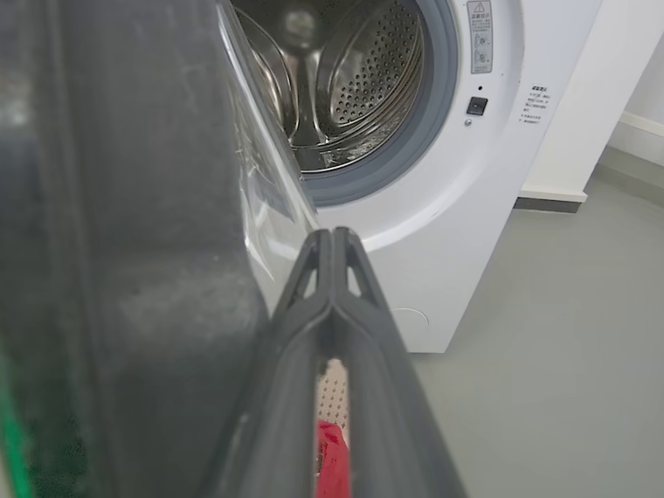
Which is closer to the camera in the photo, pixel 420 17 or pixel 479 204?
pixel 420 17

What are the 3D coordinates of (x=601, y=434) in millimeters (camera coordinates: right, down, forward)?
(460, 318, 742)

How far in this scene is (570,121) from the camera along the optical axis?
3.870 ft

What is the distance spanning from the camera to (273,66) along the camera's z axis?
2.674 ft

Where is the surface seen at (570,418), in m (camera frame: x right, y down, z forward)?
(0.417, 0.297, 0.760)

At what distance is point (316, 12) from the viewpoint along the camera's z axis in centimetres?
77.2

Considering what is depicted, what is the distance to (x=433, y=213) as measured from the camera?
0.595 m

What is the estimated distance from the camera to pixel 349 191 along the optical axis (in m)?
0.578

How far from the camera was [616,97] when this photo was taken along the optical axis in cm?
115.8

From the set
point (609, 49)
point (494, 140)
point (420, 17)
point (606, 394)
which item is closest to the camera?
point (420, 17)

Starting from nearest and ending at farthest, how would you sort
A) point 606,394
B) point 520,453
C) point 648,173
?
point 520,453 < point 606,394 < point 648,173

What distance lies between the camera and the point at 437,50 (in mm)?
468

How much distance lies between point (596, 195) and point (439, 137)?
4.056 ft

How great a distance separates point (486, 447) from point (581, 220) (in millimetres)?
918

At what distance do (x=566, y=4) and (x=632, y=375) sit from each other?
0.754 meters

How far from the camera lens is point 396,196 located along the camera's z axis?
58.8cm

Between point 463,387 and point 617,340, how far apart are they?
1.362 feet

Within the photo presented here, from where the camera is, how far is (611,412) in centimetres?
78.1

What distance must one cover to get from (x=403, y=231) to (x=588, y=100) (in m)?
0.909

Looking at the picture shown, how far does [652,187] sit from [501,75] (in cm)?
149.1

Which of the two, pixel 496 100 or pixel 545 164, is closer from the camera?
pixel 496 100

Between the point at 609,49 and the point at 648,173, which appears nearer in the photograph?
the point at 609,49

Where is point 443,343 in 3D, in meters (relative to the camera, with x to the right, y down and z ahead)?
(0.197, 0.168, 0.778)
